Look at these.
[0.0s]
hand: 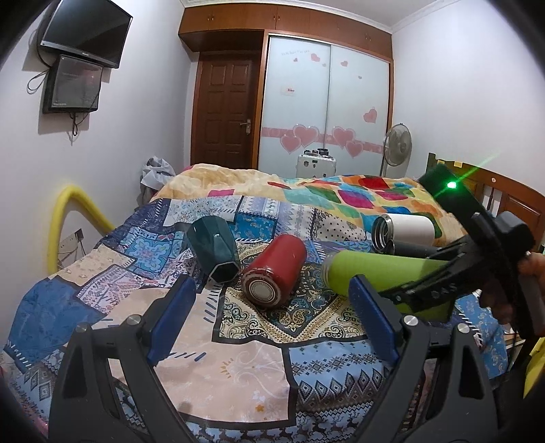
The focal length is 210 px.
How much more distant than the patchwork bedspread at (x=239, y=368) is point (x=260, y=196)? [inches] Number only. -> 20.1
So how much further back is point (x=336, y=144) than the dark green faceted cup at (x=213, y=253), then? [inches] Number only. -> 72.0
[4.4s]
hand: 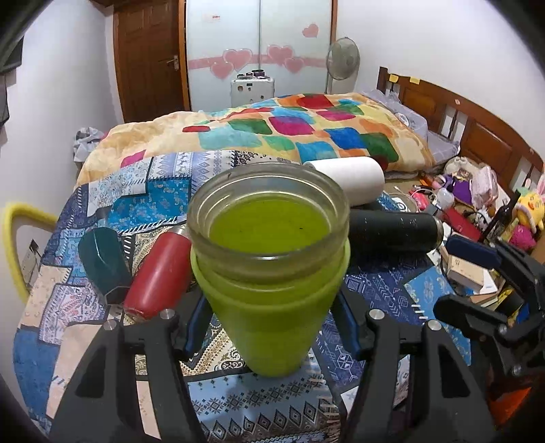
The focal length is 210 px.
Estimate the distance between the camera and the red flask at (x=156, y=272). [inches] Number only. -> 7.2
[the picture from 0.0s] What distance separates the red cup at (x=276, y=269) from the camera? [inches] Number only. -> 9.0
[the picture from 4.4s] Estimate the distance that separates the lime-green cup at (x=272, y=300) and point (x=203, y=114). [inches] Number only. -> 41.4
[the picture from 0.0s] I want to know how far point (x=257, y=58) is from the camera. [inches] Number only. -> 85.3
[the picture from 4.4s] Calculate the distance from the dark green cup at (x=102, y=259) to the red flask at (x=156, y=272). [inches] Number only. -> 3.5
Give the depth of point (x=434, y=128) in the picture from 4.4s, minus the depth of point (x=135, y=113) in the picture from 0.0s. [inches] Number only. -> -12.1
